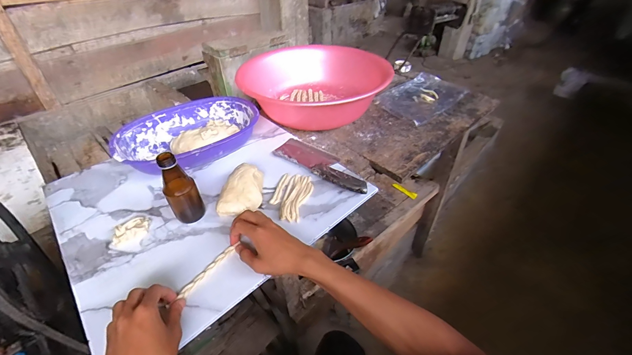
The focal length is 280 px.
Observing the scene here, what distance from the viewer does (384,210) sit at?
100.0cm

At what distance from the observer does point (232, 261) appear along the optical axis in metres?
0.447

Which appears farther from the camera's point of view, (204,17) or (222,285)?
(204,17)

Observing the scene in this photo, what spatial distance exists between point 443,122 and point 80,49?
64.33 inches

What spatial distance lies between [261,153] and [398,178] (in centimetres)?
31.6

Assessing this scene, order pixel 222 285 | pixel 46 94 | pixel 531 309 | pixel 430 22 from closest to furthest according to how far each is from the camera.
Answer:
pixel 222 285 → pixel 430 22 → pixel 46 94 → pixel 531 309

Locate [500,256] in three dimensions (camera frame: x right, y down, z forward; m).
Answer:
(1.032, 0.443, 1.587)

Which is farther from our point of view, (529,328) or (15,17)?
(529,328)

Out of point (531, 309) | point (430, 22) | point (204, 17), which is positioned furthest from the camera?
point (204, 17)

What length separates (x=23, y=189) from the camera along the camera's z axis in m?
0.890

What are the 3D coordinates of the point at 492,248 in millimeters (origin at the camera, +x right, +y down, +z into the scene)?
(991, 398, 1596)

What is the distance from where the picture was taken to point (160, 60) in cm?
162.9

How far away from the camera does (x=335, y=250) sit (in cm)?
79.3

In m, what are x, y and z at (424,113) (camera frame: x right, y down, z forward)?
(0.310, -0.184, 0.814)

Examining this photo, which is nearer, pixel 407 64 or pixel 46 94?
pixel 407 64

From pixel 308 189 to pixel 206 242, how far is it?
0.208 m

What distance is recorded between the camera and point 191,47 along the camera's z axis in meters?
1.714

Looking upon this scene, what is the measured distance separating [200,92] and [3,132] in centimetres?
92.2

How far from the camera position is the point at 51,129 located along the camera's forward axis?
1305 mm

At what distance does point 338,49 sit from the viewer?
2.975 ft

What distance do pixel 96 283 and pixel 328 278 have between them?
34.9 cm

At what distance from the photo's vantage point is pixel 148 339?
0.305 meters

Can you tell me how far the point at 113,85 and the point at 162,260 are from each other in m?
1.454
